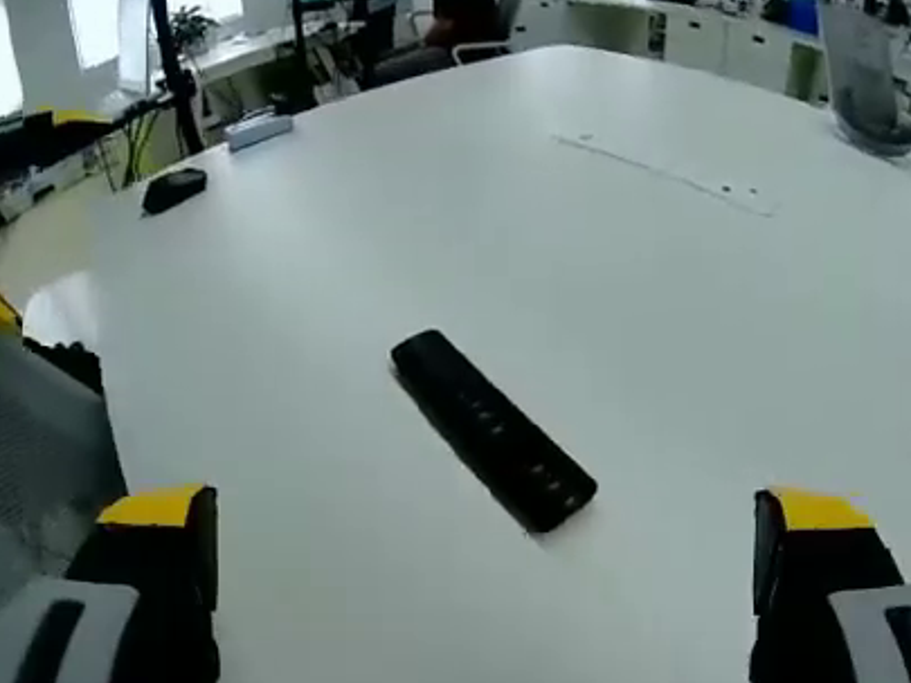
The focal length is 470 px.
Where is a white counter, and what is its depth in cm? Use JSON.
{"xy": [716, 349], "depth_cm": 29.5}
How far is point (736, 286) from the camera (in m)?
0.345
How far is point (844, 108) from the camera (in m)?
0.613
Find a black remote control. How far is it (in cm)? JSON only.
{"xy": [493, 430], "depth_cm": 24.4}
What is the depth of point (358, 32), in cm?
211.7
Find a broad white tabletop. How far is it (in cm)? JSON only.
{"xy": [671, 304], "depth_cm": 33.4}
